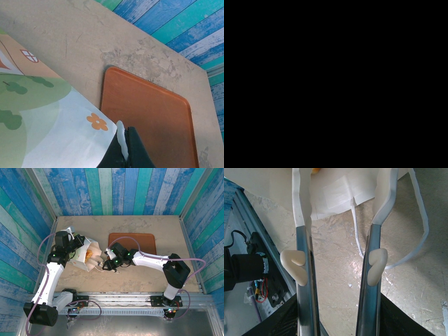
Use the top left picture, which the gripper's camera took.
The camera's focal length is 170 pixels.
<question>Along the tool's pointing axis, how far past the tip is the brown tray @ column 153, row 125? In m, please.</question>
<answer>Approx. 0.30m.</answer>
<question>Is the brown tray @ column 153, row 125 on the gripper's right or left side?</question>
<answer>Right.</answer>
